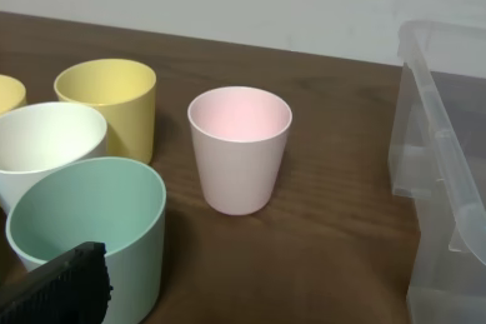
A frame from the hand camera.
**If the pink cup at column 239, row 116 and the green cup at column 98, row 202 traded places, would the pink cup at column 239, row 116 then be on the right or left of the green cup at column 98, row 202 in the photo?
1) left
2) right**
1

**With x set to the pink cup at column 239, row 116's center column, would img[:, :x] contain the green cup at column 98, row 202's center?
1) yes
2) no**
1

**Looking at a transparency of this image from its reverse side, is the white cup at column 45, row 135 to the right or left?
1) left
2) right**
2

